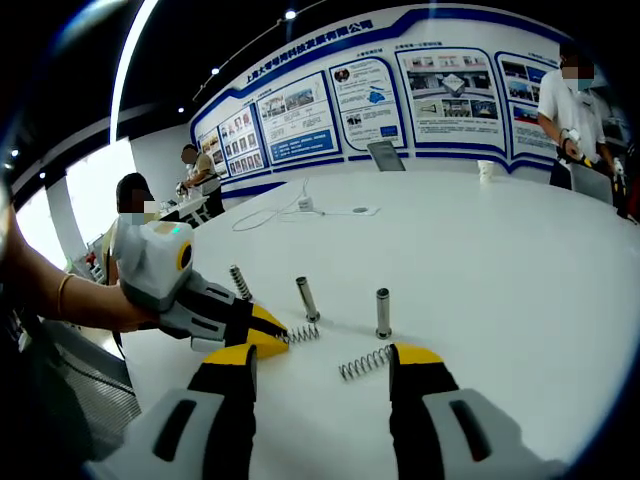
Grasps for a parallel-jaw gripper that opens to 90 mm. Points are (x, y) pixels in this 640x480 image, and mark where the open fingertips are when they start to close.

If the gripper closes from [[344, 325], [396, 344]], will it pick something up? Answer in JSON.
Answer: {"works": false, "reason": "misses"}

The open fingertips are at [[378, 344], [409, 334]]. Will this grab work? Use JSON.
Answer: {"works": false, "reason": "misses"}

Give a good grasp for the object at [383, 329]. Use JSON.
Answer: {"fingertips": [[357, 313], [409, 317]]}

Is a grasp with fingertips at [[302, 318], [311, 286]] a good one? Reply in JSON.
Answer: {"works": true}

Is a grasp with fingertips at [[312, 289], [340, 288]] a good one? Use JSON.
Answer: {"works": false, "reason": "slips"}

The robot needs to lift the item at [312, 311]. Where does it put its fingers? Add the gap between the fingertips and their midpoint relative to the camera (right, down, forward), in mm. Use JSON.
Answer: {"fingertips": [[302, 317], [312, 287]], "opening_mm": 49, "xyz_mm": [-17, 60, 227]}

